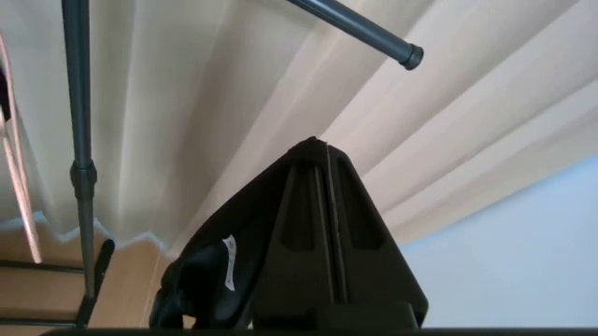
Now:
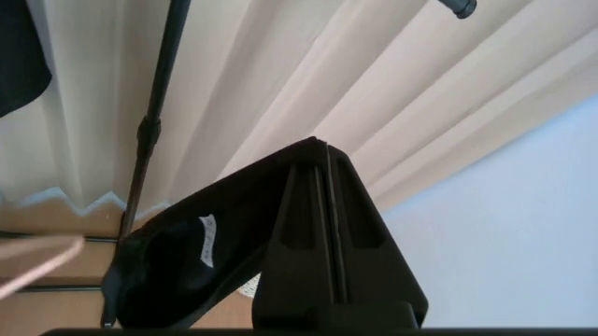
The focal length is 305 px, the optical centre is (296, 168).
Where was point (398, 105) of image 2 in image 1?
[385, 148]
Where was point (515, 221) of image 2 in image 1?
[523, 285]
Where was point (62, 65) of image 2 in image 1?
[19, 98]
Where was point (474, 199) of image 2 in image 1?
[478, 253]
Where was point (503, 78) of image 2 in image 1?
[502, 124]
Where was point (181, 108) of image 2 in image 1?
[152, 143]
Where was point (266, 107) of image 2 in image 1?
[237, 146]
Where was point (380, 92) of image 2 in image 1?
[363, 134]
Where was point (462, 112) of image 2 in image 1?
[460, 158]
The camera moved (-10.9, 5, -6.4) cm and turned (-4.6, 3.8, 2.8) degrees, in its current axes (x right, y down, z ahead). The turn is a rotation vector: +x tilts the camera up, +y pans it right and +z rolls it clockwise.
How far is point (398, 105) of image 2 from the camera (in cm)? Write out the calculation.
Same point in image 1: (385, 148)
Lens distortion: small
With the camera's turn undone = (385, 148) rotated by (4.6, -3.8, -2.8) degrees = (362, 120)
Disparity in x = 362 − 398 = -36 px
Pixels from centre = 362 − 296 = 66 px
Depth = (focal length × move right − pixels from centre × move ahead) ÷ disparity = (305 × (-10.9) − 66 × (-6.4)) ÷ (-36) = (-3324.5 − (-422.4)) ÷ (-36) = -2902.1 ÷ (-36) = 80.6 cm
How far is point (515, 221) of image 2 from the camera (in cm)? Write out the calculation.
Same point in image 1: (523, 285)
Lens distortion: small
With the camera's turn undone = (523, 285) rotated by (4.6, -3.8, -2.8) degrees = (492, 243)
Disparity in x = 492 − 515 = -23 px
Pixels from centre = 492 − 296 = 196 px
Depth = (focal length × move right − pixels from centre × move ahead) ÷ disparity = (305 × (-10.9) − 196 × (-6.4)) ÷ (-23) = (-3324.5 − (-1254.4)) ÷ (-23) = -2070.1 ÷ (-23) = 90.0 cm
